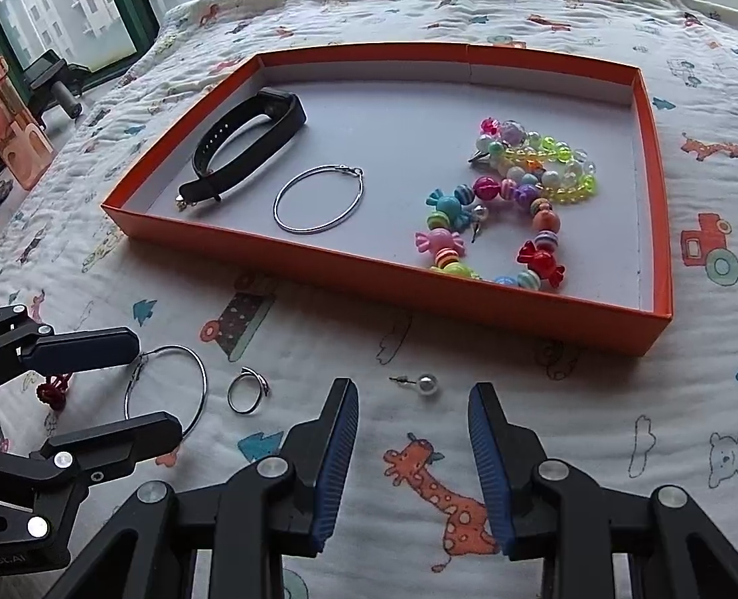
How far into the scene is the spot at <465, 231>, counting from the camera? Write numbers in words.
Eighteen centimetres
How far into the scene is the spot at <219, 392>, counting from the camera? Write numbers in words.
Sixteen centimetres
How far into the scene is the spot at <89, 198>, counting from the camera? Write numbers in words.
Twenty-nine centimetres
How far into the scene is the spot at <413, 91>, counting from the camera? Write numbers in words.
Twenty-five centimetres
